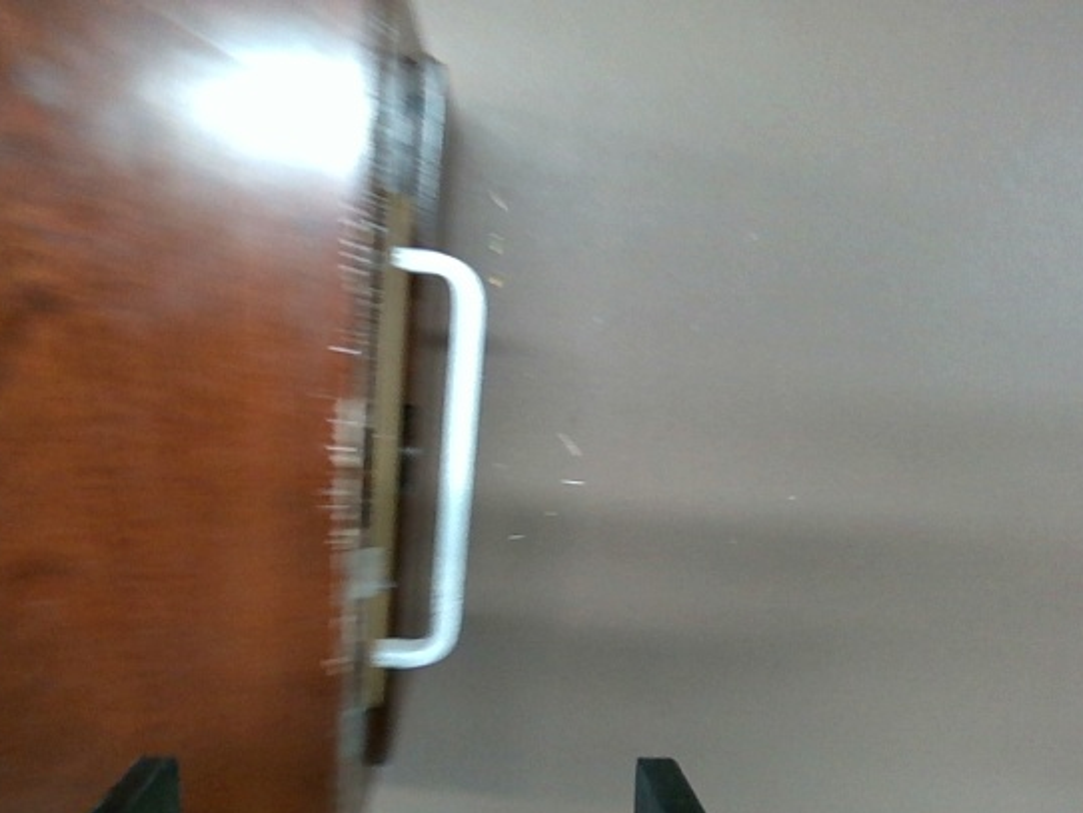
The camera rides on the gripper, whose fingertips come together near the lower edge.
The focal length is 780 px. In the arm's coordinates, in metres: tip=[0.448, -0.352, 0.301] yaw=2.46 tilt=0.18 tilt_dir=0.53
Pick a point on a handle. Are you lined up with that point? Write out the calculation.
Handle: pixel (454, 460)
Where the gripper would land: (456, 530)
Gap right in the picture ~ 0.000 m
Gap up in the picture ~ 0.028 m
Picture right, in the arm's axes = (cos(yaw), sin(yaw)) = (cos(2.46), sin(2.46)) = (-0.777, 0.630)
Picture up, in the arm's axes = (-sin(yaw), cos(yaw)) = (-0.630, -0.777)
Move = gap right * picture right + gap up * picture up = 0.000 * (-0.777, 0.630) + 0.028 * (-0.630, -0.777) = (-0.018, -0.022) m
New position = tip + move = (0.448, -0.352) + (-0.018, -0.022) = (0.430, -0.374) m
Length of the move = sqrt((-0.018)**2 + (-0.022)**2) = 0.028 m
Lined up (within 0.02 m)? 0.028 >= 0.02, so no
